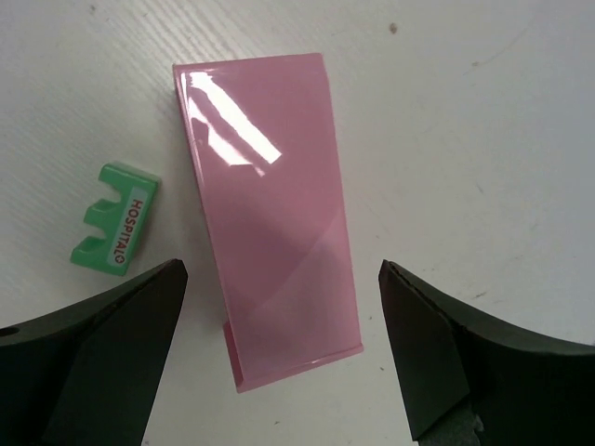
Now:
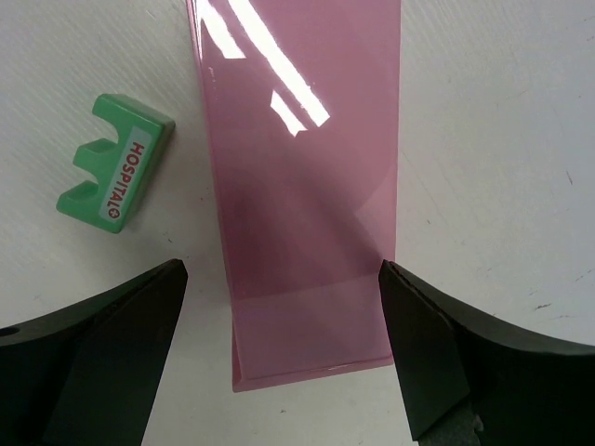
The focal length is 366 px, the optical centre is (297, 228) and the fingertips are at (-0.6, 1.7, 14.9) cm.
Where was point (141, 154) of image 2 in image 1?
[140, 208]
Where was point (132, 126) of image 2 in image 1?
[132, 187]
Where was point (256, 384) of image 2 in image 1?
[256, 383]
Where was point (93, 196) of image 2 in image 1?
[101, 247]
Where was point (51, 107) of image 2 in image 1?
[56, 178]
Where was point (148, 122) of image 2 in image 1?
[144, 182]
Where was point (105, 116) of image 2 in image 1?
[110, 181]
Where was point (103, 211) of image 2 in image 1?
[110, 258]
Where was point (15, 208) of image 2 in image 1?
[25, 267]
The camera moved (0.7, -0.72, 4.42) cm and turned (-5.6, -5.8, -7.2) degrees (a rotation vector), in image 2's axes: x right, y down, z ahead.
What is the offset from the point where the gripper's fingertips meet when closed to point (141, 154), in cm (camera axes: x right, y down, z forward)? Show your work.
Same point in image 1: (140, 208)
Lens distortion: small
Corrected for the turn = (140, 208) rotated by (5.6, 5.8, 7.2) degrees = (186, 156)
Parallax in x = 186 - 141 = 45 px
Pixels from centre = 186 - 297 = -111 px
Depth = (focal length * move right - pixels from centre * move ahead) / parallax = (366 * 0.7 - (-111) * 4.42) / 45 = (256.2 - (-490.62)) / 45 = 746.82 / 45 = 16.6 cm
Right of the camera = (x - centre x) * depth / focal length = (141 - 297) * 16.6 / 366 = -7.1 cm
Down from the camera = (y - centre y) * depth / focal length = (154 - 228) * 16.6 / 366 = -3.4 cm
From the fingertips = (right, down, depth) - fingertips = (-7.1, -3.4, 16.6) - (-0.6, 1.7, 14.9) = (-6.5, -5.1, 1.7) cm
Is that point where the fingertips would close? no
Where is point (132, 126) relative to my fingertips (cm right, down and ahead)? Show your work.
Same point in image 1: (132, 187)
Lens distortion: small
Corrected for the turn = (132, 187) rotated by (5.6, 5.8, 7.2) degrees = (181, 135)
Parallax in x = 181 - 132 = 49 px
Pixels from centre = 181 - 297 = -116 px
Depth = (focal length * move right - pixels from centre * move ahead) / parallax = (366 * 0.7 - (-116) * 4.42) / 49 = (256.2 - (-512.72)) / 49 = 768.92 / 49 = 15.7 cm
Right of the camera = (x - centre x) * depth / focal length = (132 - 297) * 15.7 / 366 = -7.1 cm
Down from the camera = (y - centre y) * depth / focal length = (126 - 228) * 15.7 / 366 = -4.4 cm
From the fingertips = (right, down, depth) - fingertips = (-7.1, -4.4, 15.7) - (-0.6, 1.7, 14.9) = (-6.5, -6.1, 0.8) cm
Is that point where the fingertips would close? no
